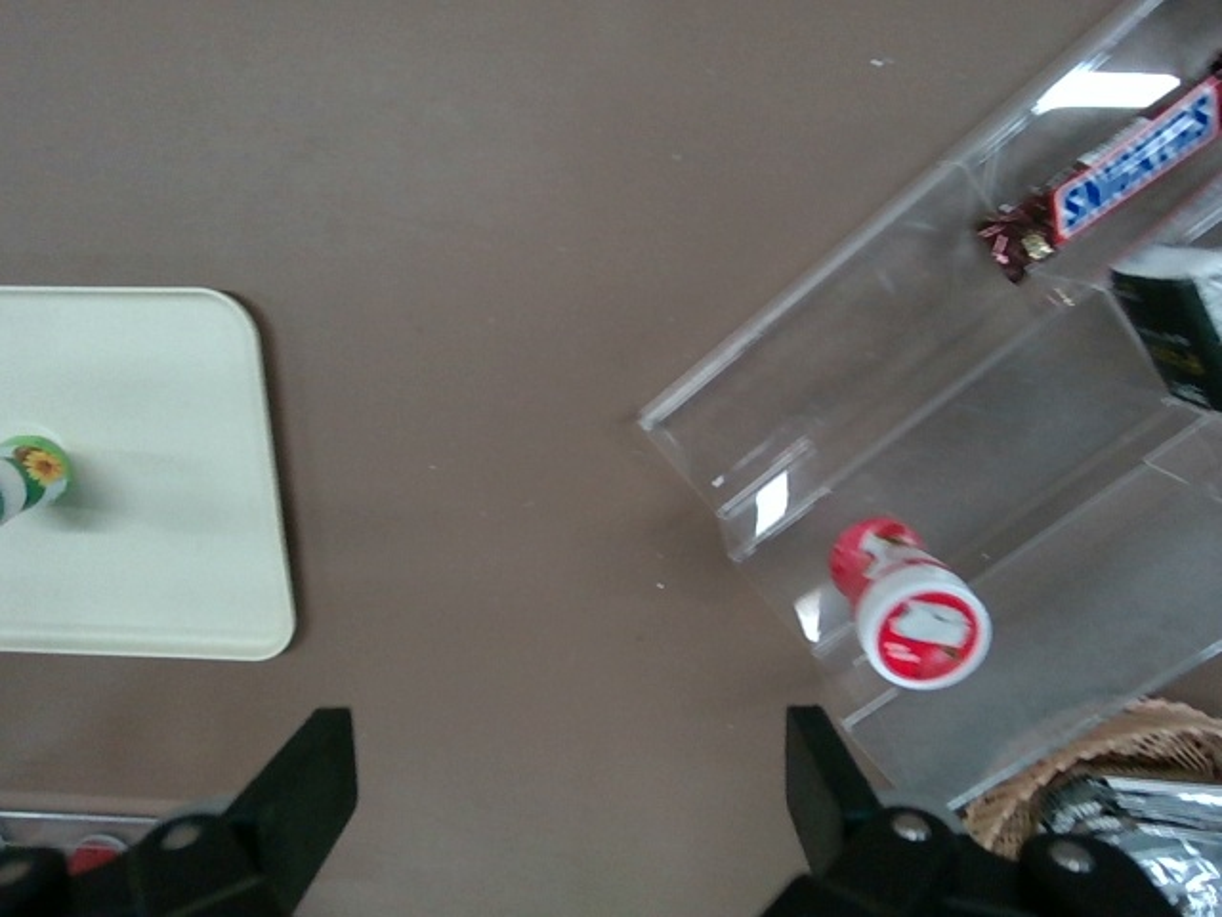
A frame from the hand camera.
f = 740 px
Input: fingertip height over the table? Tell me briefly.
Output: I'd estimate 0.336 meters.
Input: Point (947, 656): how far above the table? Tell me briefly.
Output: Its height is 0.170 meters.
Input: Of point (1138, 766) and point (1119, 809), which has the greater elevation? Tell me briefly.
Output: Point (1119, 809) is higher.
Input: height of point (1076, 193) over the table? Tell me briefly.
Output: It's 0.050 meters up.
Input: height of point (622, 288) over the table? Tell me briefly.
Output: Its height is 0.000 meters.
